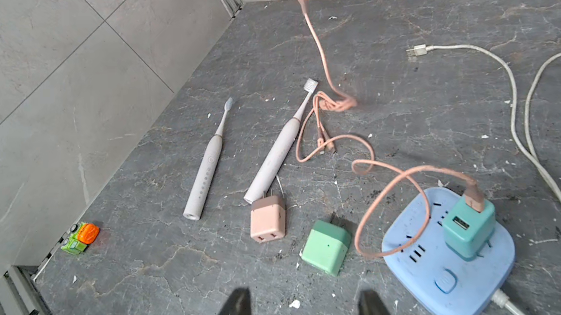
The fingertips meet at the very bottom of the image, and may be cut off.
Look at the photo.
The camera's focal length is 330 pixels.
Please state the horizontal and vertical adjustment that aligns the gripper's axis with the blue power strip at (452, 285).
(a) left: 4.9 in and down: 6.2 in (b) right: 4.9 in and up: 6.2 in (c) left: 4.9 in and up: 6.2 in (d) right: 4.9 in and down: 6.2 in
(d)

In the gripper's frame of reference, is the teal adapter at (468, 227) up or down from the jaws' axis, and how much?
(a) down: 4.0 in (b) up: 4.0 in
(a)

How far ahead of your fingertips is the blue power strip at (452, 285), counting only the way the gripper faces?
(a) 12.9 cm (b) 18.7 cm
(a)

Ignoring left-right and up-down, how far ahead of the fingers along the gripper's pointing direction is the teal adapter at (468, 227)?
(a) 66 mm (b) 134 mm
(b)

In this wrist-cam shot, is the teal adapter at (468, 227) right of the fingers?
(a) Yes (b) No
(a)

